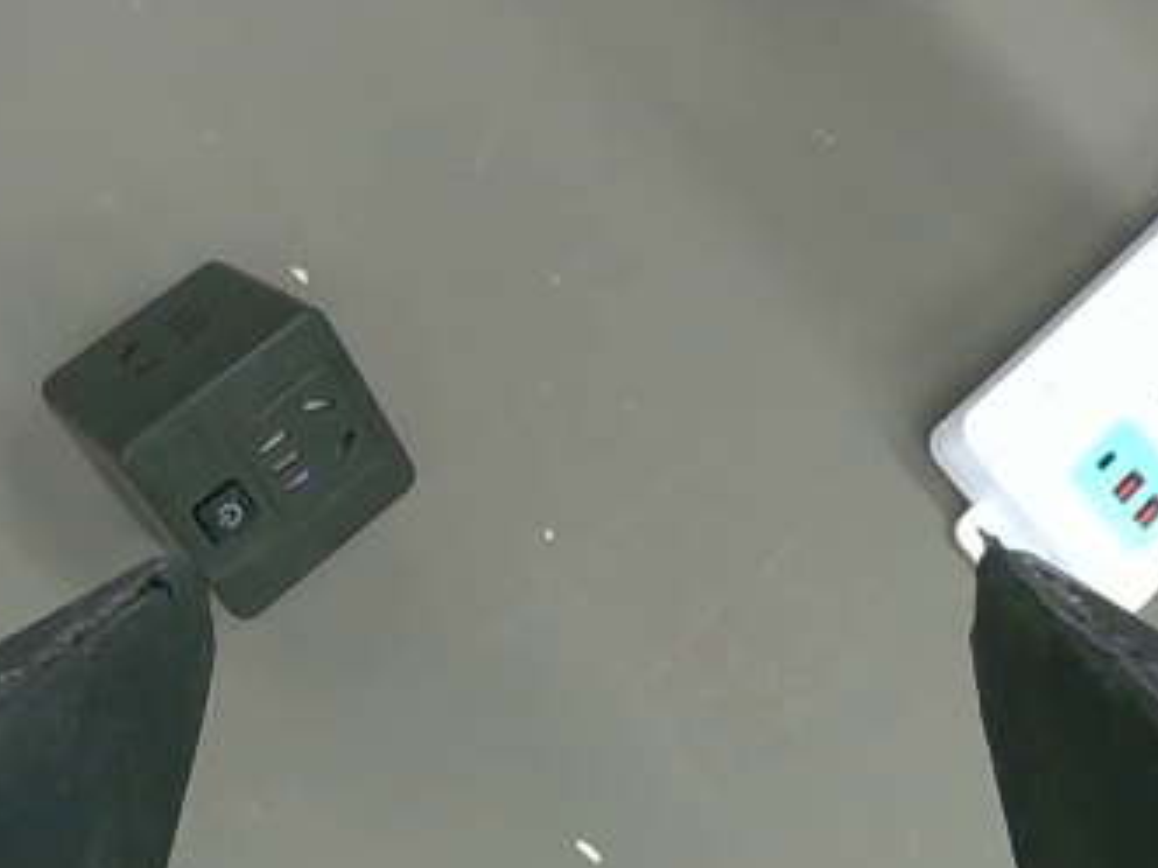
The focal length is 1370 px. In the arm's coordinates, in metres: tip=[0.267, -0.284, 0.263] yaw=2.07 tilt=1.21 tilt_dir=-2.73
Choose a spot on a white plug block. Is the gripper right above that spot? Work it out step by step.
White plug block: at (1107, 446)
Going straight down, the gripper lands at: (392, 765)
Error right in the image ≈ 0.212 m
Error up in the image ≈ 0.098 m
Image right, in the arm's axes = (cos(yaw), sin(yaw)) = (cos(2.07), sin(2.07)) = (-0.479, 0.878)
Image up, in the arm's axes = (-sin(yaw), cos(yaw)) = (-0.878, -0.479)
Move = error right × image right + error up × image up = 0.212 × (-0.479, 0.878) + 0.098 × (-0.878, -0.479) = (-0.188, 0.139) m
Target = tip + move = (0.267, -0.284) + (-0.188, 0.139) = (0.079, -0.145) m
Distance to move = √((-0.188)² + 0.139²) = 0.234 m
Lined up (within 0.02 m)? 0.234 ≥ 0.02, so no
